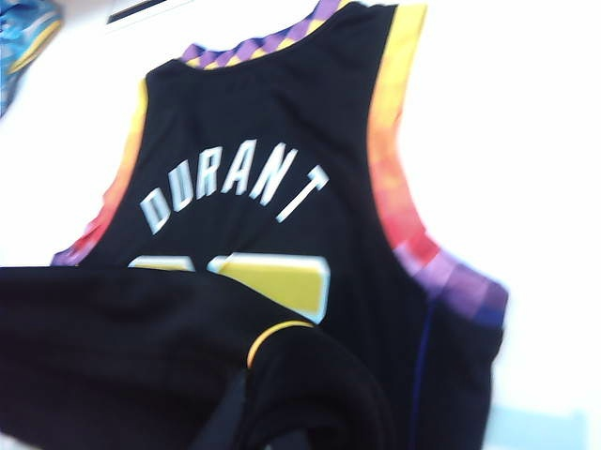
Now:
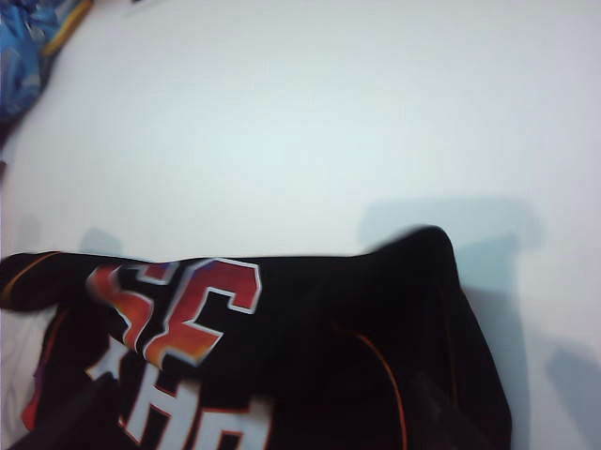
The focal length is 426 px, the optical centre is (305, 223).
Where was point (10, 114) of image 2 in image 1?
out of view
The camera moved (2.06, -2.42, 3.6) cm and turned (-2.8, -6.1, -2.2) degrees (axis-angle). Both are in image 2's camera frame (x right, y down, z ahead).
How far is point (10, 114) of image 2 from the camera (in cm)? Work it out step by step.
Match in image 1: out of view, so can't triangulate
Depth ≈ 67.3 cm
